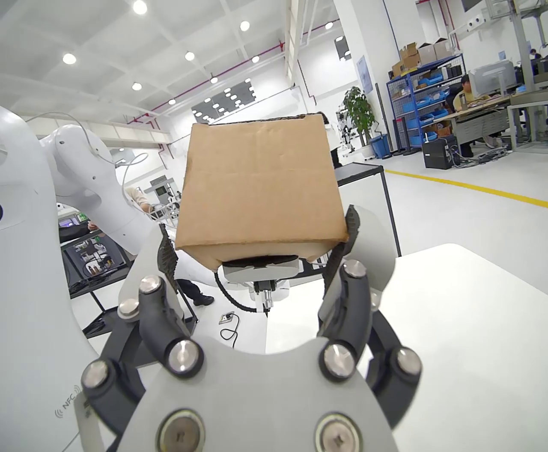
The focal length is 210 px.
Question: Can you tell how far the spot at pixel [299, 186] is from the camera? Reply in plain English.
Answer: It's about 0.10 metres away.

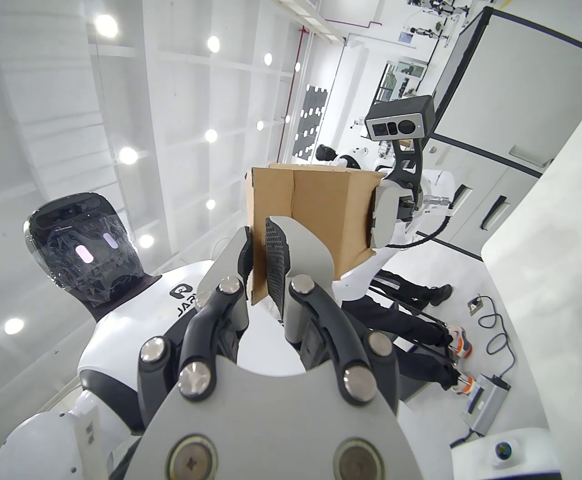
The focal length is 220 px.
Question: Can you tell how far the spot at pixel [78, 40] is from the camera? Reply in plain English.
Answer: It's about 2.49 metres away.

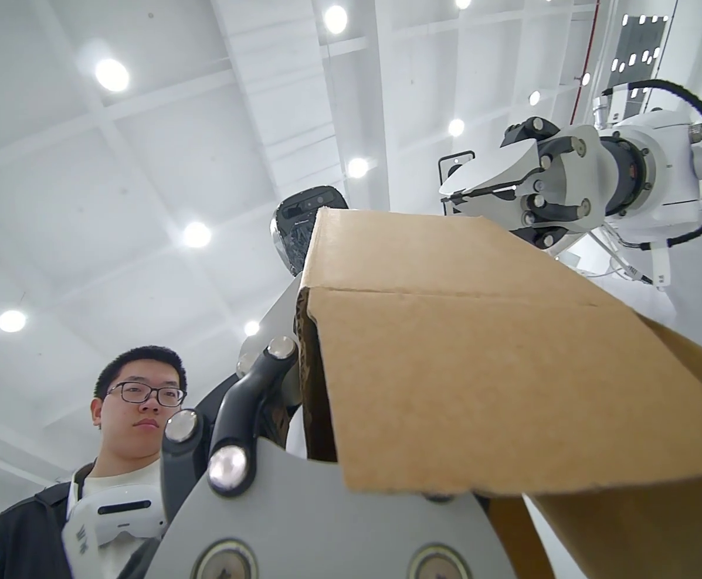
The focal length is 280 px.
Question: Can you tell how far the spot at pixel [245, 176] is from the camera? Reply in plain English.
Answer: It's about 3.57 metres away.

